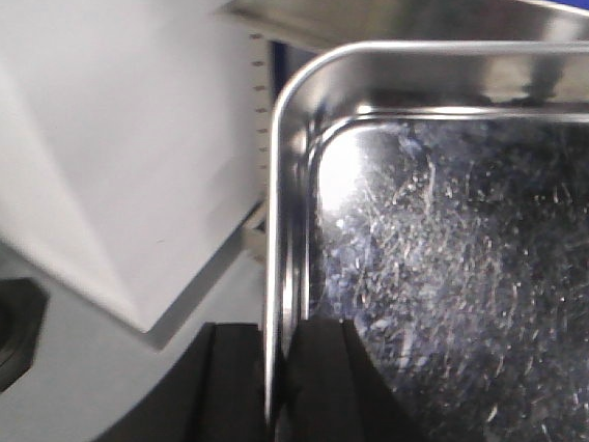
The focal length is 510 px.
Question: How far off is pixel (x=489, y=354) from the tray @ (x=447, y=292)? Reply in plain English.
Answer: ~2 cm

Question: In the actual world, pixel (x=483, y=208) is how far from pixel (x=335, y=150)? Reply in plain English.
Answer: Estimated: 5 cm.

Question: What's the 3D distance pixel (x=330, y=190) to pixel (x=130, y=175)? Reply in plain English.
Answer: Roughly 68 cm in a straight line.

Question: What's the depth to pixel (x=489, y=354)? Reply in plain English.
Answer: 15 cm or so.

Question: Report the depth value at the tray @ (x=447, y=292). Reply in plain English.
Answer: That's 15 cm.

Question: If I'm looking through this camera, how far away is pixel (x=424, y=407)? Reply in plain English.
Answer: Roughly 15 cm from the viewpoint.

